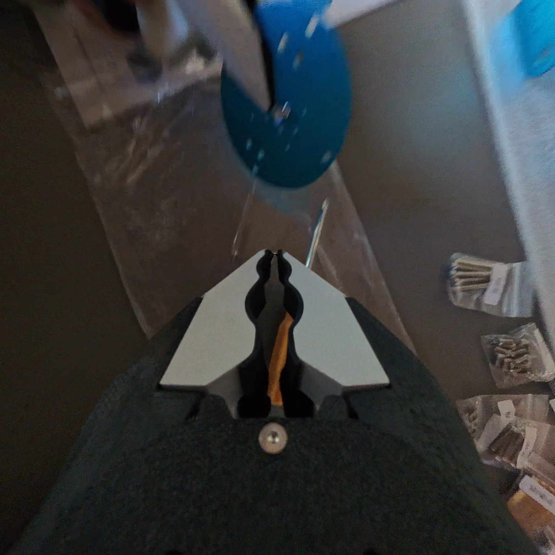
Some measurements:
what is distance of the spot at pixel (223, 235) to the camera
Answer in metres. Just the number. 0.171
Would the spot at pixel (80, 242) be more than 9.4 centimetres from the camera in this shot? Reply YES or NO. YES.
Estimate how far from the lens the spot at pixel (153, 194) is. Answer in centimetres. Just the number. 17.1
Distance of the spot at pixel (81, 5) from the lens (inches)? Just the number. 5.6
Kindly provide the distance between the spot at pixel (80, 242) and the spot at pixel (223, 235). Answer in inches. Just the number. 4.0
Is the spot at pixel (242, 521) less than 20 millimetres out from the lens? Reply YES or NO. NO.
